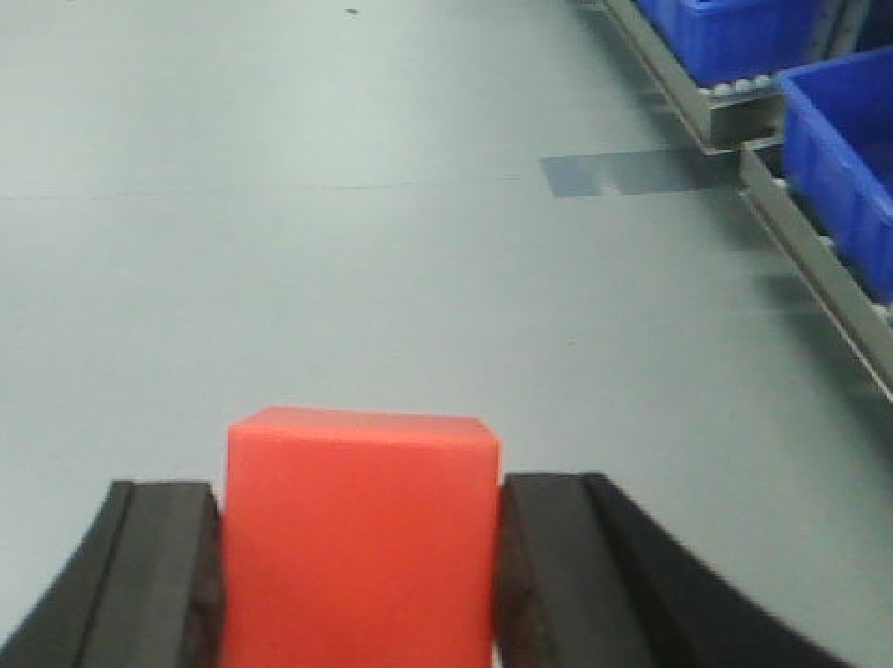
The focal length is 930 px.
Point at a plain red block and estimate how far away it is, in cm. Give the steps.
Location: (358, 515)
Opposite edges: (223, 556), (490, 570)
Span in pixels = √((490 − 223)² + (570 − 556)²) = 267 px
Real span ≈ 3.0 cm
Distance = focal length × real span / span in pixels = 930 × 3.0 / 267 = 10.4 cm
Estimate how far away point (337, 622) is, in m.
0.106
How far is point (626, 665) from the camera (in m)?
0.083
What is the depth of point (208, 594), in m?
0.099
